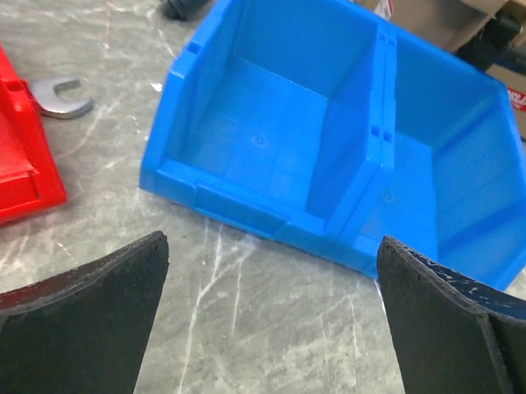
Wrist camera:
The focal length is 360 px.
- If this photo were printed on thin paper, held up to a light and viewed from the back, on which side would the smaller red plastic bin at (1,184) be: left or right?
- right
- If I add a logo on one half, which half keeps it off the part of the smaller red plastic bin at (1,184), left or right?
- right
